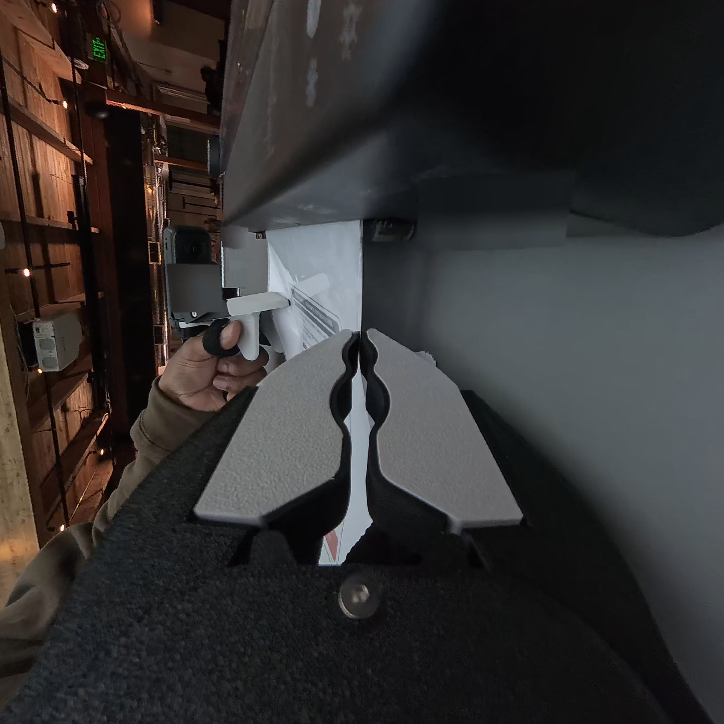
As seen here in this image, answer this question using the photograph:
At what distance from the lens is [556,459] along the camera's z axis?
0.086m

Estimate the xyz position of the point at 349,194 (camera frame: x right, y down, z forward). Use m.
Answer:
(-0.003, -0.035, 0.072)

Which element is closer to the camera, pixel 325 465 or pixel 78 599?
pixel 78 599

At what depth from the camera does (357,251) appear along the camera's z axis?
0.423ft

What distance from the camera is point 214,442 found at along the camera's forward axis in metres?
0.078

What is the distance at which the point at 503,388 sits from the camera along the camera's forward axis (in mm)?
102

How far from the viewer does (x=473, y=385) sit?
0.113 meters

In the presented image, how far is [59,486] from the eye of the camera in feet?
15.055

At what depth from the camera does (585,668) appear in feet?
0.146

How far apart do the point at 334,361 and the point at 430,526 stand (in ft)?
0.183

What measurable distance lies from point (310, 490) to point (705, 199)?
0.254ft

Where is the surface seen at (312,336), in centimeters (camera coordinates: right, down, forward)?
(-3.4, -1.7, 23.5)

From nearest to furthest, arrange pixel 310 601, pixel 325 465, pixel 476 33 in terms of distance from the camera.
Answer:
pixel 476 33
pixel 310 601
pixel 325 465

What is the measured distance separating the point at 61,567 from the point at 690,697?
555 millimetres

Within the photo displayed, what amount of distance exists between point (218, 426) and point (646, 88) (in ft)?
0.294

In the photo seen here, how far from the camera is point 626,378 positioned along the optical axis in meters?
0.072

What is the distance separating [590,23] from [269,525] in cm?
7.7

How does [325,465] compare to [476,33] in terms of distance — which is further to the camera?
[325,465]

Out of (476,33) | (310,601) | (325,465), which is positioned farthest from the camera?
(325,465)

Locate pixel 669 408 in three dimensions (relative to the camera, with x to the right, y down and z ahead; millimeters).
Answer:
(58, 9, 65)

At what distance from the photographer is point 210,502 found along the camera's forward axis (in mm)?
66

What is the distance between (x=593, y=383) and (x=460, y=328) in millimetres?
48

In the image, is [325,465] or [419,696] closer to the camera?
[419,696]
